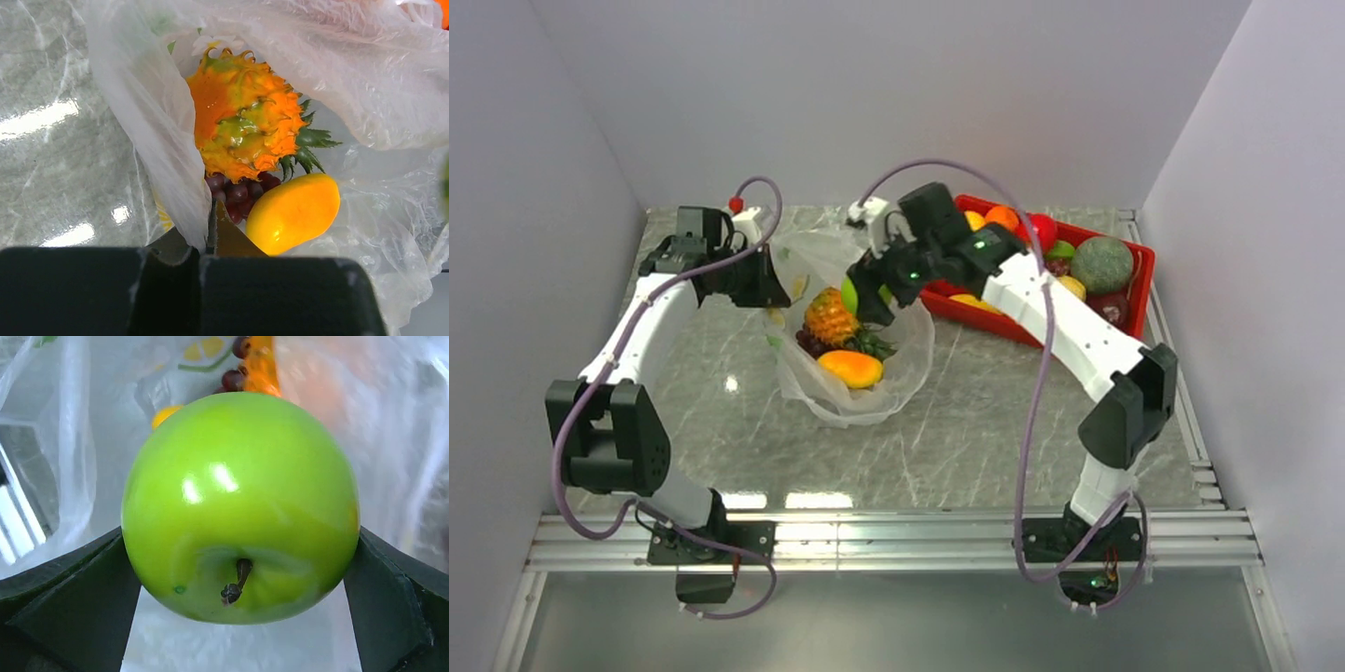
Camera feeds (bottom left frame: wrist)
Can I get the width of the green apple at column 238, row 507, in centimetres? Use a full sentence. A gripper closing on the green apple at column 238, row 507 needs an opening of about 7 centimetres.
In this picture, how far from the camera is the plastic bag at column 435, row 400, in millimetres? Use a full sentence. The range from the camera to the plastic bag at column 435, row 400 is 359 millimetres.
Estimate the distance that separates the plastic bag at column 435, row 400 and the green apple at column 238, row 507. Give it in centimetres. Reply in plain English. Straight-line distance, the plastic bag at column 435, row 400 to the green apple at column 238, row 507: 33 centimetres.
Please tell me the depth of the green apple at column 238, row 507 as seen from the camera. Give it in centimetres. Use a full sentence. The depth of the green apple at column 238, row 507 is 10 centimetres.
